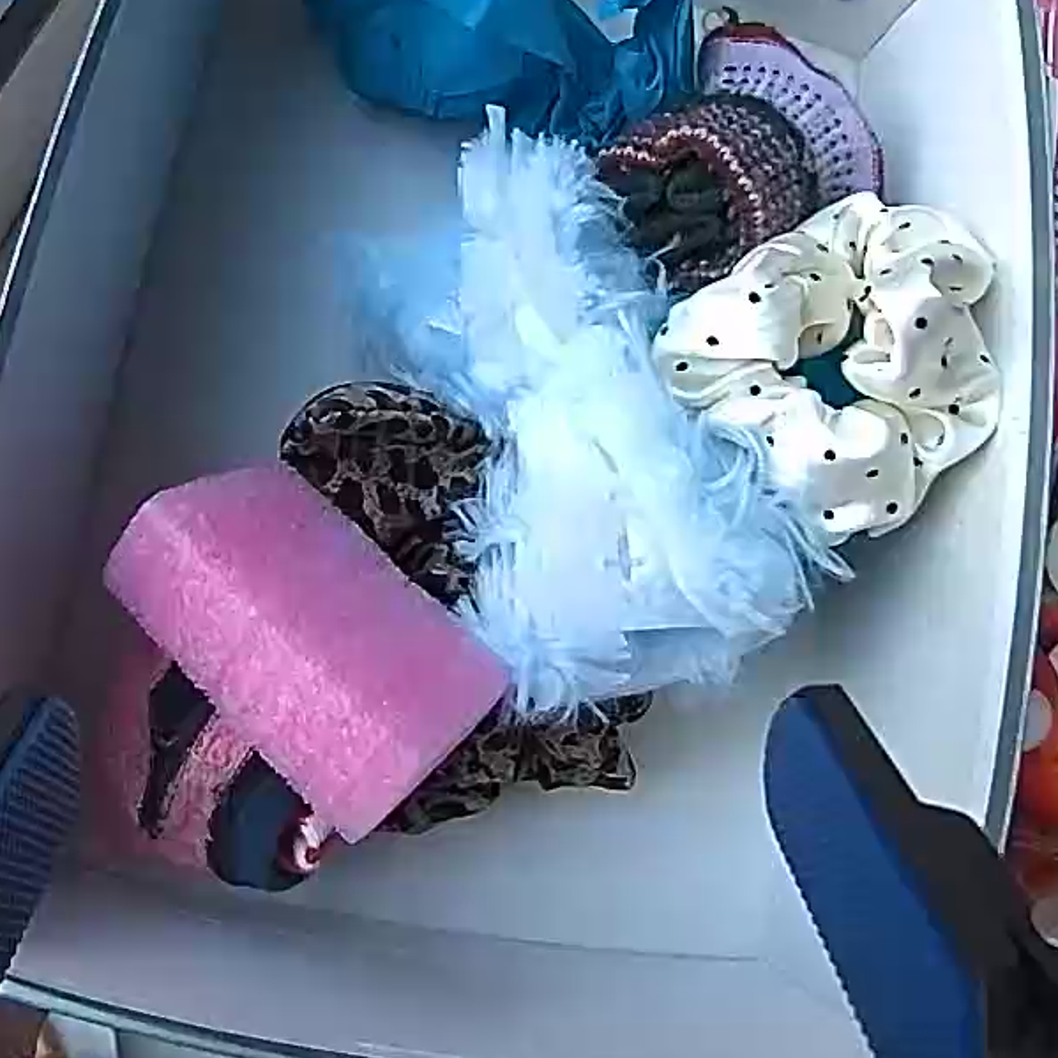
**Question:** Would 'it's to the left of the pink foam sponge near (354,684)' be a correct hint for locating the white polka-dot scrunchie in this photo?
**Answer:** no

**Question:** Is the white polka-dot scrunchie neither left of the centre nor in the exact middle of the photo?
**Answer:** yes

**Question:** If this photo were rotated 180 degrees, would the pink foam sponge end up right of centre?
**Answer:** yes

